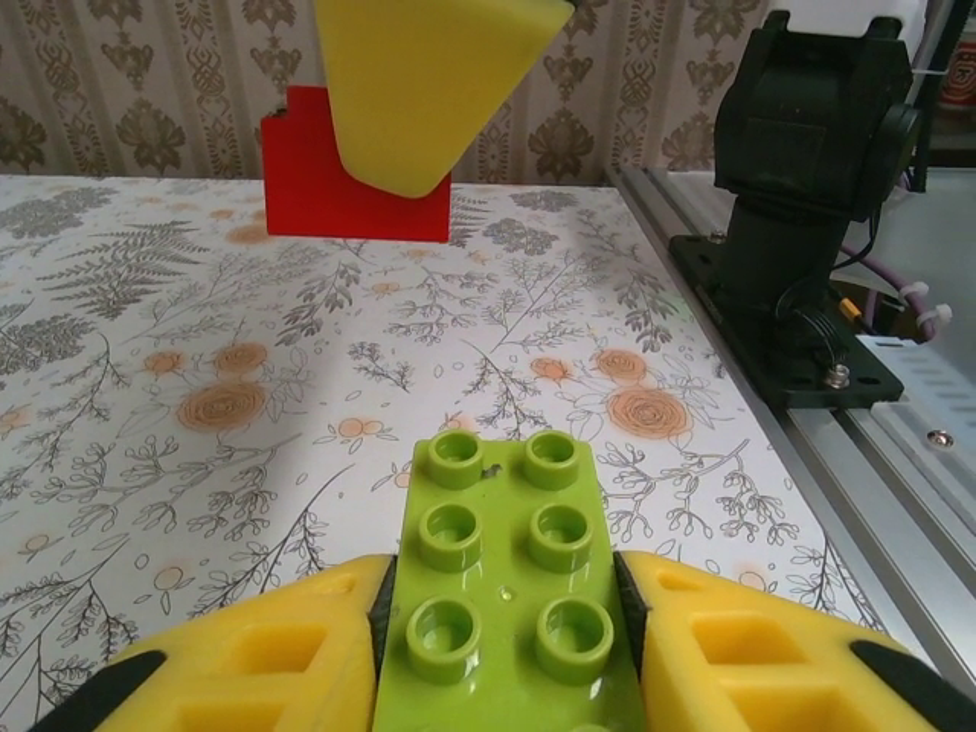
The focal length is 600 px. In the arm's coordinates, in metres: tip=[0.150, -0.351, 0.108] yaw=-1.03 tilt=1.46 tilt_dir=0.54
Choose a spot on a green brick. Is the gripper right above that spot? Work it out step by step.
Green brick: pixel (507, 641)
Spot straight below the gripper: (504, 584)
Error right in the picture ≈ 0.000 m
Error up in the picture ≈ -0.016 m
Picture right, in the arm's axes = (cos(yaw), sin(yaw)) = (cos(-1.03), sin(-1.03)) = (0.515, -0.857)
Picture up, in the arm's axes = (-sin(yaw), cos(yaw)) = (0.857, 0.515)
Move = error right × picture right + error up × picture up = 0.000 × (0.515, -0.857) + (-0.016) × (0.857, 0.515) = (-0.014, -0.008) m
Target = tip + move = (0.150, -0.351) + (-0.014, -0.008) = (0.136, -0.359) m
Length of the move = √((-0.014)² + (-0.008)²) = 0.016 m
Lined up (within 0.02 m)? 0.016 < 0.02, so yes
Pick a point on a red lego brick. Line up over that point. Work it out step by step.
Red lego brick: pixel (313, 199)
Spot straight below the gripper: (504, 584)
Error right in the picture ≈ -0.033 m
Error up in the picture ≈ 0.041 m
Picture right, in the arm's axes = (cos(yaw), sin(yaw)) = (cos(-1.03), sin(-1.03)) = (0.515, -0.857)
Picture up, in the arm's axes = (-sin(yaw), cos(yaw)) = (0.857, 0.515)
Move = error right × picture right + error up × picture up = -0.033 × (0.515, -0.857) + 0.041 × (0.857, 0.515) = (0.018, 0.049) m
Target = tip + move = (0.150, -0.351) + (0.018, 0.049) = (0.168, -0.302) m
Length of the move = √(0.018² + 0.049²) = 0.052 m
Already lined up (within 0.02 m)? 0.052 ≥ 0.02, so no
